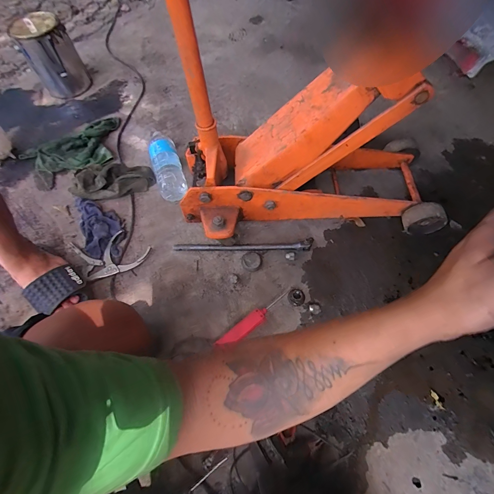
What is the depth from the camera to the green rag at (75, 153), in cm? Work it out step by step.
Opposite edges: (21, 159), (118, 117)
Actual size across the line of sight ≈ 34.0 cm
Size in the image = √((118 − 21)² + (159 − 117)²) = 106 px
Focal length ≈ 280 px
Distance from the camera = focal length × actual size ÷ size in the image = 280 × 34.0 ÷ 106 = 89.8 cm
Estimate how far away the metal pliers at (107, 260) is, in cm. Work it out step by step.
Opposite edges: (69, 243), (151, 249)
Actual size across the line of sight ≈ 21.4 cm
Size in the image = √((151 − 69)² + (249 − 243)²) = 82 px
Distance from the camera = focal length × actual size ÷ size in the image = 280 × 21.4 ÷ 82 = 73.1 cm
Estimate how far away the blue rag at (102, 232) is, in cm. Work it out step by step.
Opposite edges: (95, 202), (95, 259)
Actual size across the line of sight ≈ 15.6 cm
Size in the image = 259 − 202 = 57 px
Distance from the camera = focal length × actual size ÷ size in the image = 280 × 15.6 ÷ 57 = 76.6 cm
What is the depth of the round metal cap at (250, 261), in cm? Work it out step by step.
Opposite edges: (241, 261), (262, 261)
Actual size across the line of sight ≈ 5.3 cm
Size in the image = 262 − 241 = 21 px
Distance from the camera = focal length × actual size ÷ size in the image = 280 × 5.3 ÷ 21 = 70.7 cm
